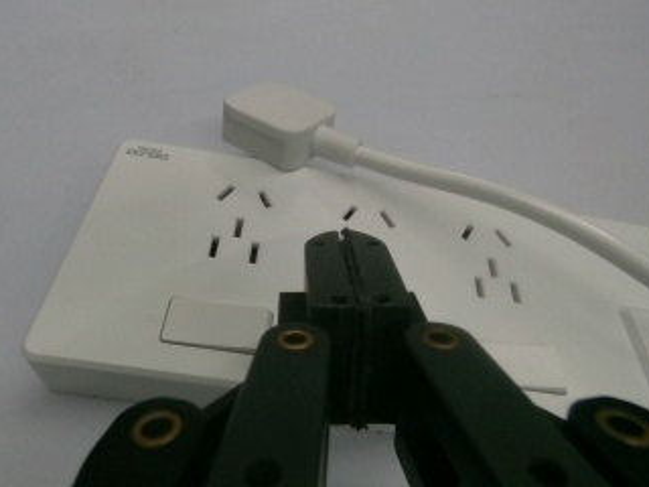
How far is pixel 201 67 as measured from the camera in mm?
235

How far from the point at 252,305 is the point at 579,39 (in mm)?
349

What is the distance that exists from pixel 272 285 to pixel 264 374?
2.77 inches

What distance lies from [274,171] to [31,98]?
130 millimetres

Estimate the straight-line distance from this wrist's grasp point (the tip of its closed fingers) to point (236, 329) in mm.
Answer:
32

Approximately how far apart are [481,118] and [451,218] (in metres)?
0.115

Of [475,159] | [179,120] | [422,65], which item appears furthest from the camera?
[422,65]

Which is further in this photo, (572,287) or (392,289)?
(572,287)

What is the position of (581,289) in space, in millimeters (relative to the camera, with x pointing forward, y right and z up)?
(158, 89, -16)

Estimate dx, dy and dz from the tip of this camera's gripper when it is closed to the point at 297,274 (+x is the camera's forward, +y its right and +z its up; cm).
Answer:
(2.4, -1.1, -0.2)

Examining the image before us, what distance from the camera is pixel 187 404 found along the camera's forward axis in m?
0.060

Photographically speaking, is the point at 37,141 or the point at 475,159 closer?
the point at 37,141

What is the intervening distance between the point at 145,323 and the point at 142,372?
13 millimetres

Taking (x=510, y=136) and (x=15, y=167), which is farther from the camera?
(x=510, y=136)

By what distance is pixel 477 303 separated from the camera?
0.477ft

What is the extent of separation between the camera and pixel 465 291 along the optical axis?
0.147m

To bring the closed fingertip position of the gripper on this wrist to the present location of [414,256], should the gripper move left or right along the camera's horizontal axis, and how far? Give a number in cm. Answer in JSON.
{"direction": "right", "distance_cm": 2.8}

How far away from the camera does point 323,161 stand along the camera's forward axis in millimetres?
172

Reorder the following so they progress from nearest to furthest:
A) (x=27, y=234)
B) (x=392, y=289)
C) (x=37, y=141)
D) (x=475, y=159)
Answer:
(x=392, y=289), (x=27, y=234), (x=37, y=141), (x=475, y=159)

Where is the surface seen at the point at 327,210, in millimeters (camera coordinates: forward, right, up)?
(156, 1, 12)

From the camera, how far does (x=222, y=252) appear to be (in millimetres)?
137

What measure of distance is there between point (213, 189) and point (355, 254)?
0.076m

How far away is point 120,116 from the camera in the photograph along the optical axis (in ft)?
0.656

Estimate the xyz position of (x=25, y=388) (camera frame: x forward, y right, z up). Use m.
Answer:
(0.124, -0.089, -0.043)

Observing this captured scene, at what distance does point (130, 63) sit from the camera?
226 mm

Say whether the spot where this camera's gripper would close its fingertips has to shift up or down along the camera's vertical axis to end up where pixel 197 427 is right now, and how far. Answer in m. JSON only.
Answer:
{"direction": "down", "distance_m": 0.017}

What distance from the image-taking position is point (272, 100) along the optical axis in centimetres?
16.8
